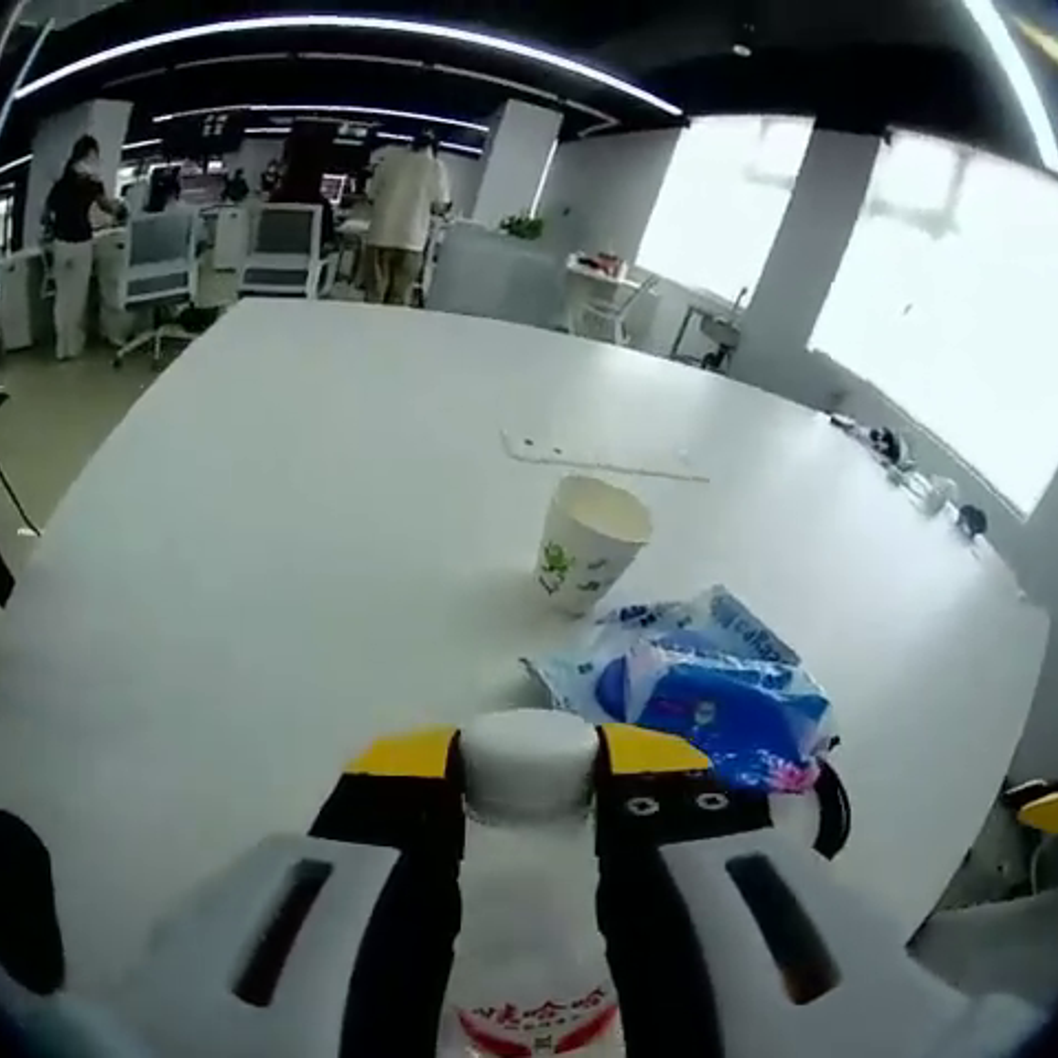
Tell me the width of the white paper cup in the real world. 2.4 in
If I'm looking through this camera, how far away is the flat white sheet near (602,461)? 21.5 in
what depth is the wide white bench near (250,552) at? 11.5 in
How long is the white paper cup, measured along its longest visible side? 3.9 in
